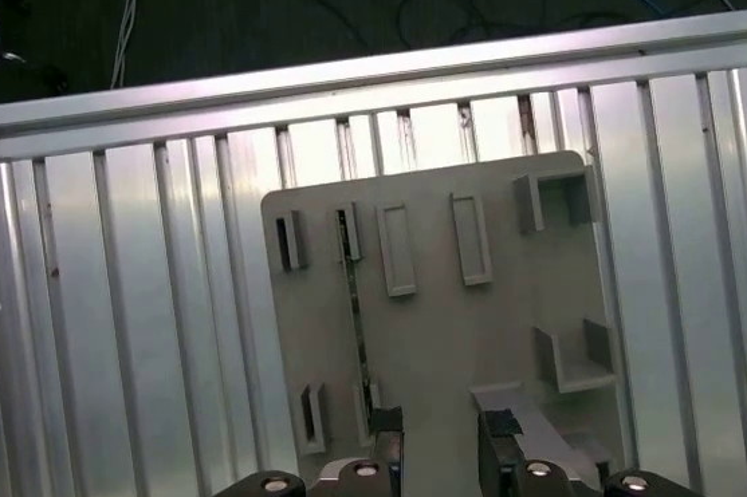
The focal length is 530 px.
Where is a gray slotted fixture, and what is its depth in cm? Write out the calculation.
Pixel: (478, 277)
Edges: (284, 361), (603, 316)
Apparent size = sqrt((603 - 284)**2 + (361 - 316)**2) = 322 px
Real size ~ 20.4 cm
Distance = focal length * real size / apparent size = 530 * 20.4 / 322 = 33.6 cm
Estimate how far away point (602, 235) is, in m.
0.347
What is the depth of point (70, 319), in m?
0.341
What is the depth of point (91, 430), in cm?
34.1
